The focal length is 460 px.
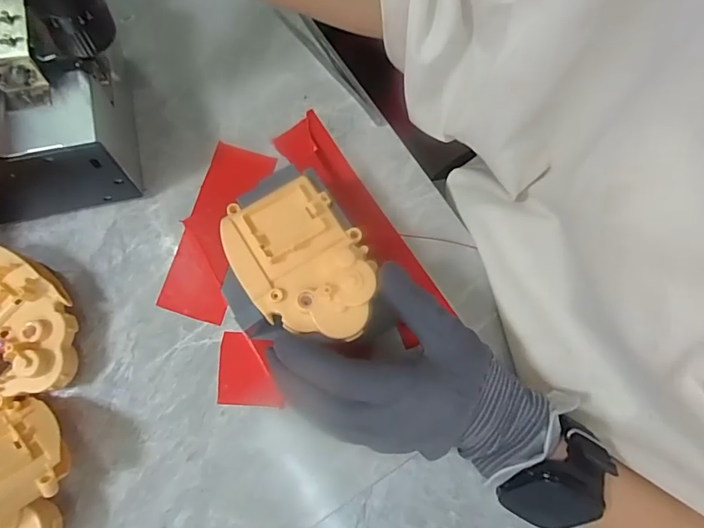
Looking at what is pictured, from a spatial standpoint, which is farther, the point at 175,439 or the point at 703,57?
the point at 175,439

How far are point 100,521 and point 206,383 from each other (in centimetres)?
10.2

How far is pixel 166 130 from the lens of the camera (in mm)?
338

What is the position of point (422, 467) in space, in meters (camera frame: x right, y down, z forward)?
(0.044, 0.130, 0.297)

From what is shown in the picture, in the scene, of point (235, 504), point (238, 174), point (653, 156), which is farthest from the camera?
point (238, 174)

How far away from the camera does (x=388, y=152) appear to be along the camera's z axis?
0.353 meters

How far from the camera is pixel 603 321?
0.273 metres

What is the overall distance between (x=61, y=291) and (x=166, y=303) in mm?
65

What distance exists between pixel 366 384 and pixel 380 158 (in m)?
0.180

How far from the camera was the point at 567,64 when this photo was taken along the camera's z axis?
23.2 cm

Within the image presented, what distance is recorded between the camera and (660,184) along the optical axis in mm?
204

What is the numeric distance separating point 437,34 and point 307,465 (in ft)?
0.916

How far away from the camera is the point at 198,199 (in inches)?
12.73

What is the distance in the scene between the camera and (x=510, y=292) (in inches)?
12.62

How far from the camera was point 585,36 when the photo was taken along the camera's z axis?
0.724ft

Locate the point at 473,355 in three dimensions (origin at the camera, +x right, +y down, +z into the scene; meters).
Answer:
(0.066, 0.050, 0.260)

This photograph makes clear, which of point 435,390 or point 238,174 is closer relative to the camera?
point 435,390

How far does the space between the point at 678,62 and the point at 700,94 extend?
0.053 ft

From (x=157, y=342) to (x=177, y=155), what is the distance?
0.140 m

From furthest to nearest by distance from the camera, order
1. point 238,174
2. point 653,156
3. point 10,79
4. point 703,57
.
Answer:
point 238,174
point 10,79
point 653,156
point 703,57

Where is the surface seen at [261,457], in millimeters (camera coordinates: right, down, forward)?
(-58, 122, 285)

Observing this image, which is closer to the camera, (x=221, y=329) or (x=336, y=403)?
(x=336, y=403)

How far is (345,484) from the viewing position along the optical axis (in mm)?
290
